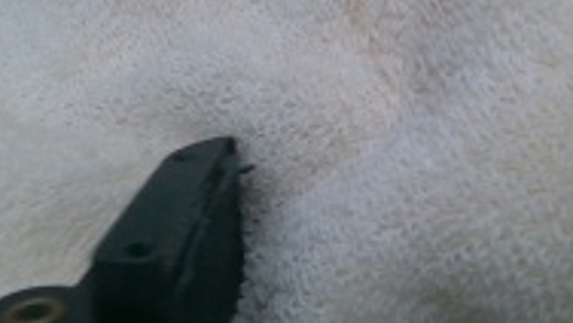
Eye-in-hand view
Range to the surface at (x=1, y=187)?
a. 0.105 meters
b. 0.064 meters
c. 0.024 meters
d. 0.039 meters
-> a
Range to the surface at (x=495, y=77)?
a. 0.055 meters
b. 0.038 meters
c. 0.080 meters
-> c
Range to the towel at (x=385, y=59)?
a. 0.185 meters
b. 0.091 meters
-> b
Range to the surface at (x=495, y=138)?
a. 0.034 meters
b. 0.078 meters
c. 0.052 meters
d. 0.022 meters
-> b
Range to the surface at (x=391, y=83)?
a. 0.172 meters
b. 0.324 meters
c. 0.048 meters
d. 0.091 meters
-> d
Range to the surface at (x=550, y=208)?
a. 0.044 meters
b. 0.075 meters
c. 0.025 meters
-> b
